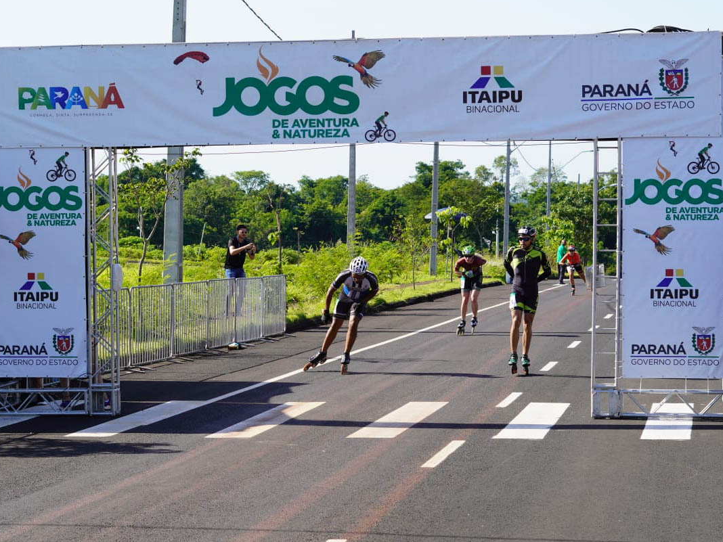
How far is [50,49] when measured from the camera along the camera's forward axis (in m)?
12.9

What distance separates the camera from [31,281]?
1327 centimetres

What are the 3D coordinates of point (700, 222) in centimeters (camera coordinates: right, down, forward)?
(402, -58, 1205)

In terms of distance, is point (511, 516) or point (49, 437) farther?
point (49, 437)

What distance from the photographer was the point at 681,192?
12.1 metres

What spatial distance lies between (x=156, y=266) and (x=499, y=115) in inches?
534

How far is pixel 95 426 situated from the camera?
40.2 feet

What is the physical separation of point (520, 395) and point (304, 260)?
1868 centimetres

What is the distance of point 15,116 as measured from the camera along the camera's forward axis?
1307cm

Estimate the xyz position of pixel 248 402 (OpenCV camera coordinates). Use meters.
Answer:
(-1.54, 1.79, 13.83)

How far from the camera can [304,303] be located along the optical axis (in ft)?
101

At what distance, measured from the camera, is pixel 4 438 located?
37.6ft

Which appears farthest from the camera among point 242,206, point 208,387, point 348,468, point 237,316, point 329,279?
point 242,206

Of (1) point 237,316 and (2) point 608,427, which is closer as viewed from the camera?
(2) point 608,427

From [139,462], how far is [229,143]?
4524mm

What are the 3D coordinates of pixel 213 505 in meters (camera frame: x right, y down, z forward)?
(-1.19, 1.89, 8.14)

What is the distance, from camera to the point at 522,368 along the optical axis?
1692 centimetres

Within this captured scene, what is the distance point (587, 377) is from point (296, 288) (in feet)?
55.7

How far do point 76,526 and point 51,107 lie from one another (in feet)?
23.0

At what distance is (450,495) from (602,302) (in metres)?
26.3

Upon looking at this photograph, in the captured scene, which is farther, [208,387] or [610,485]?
[208,387]

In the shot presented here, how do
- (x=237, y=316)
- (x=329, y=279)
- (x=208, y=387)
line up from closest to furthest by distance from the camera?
(x=208, y=387), (x=237, y=316), (x=329, y=279)

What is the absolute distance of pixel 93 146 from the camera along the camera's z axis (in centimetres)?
1296
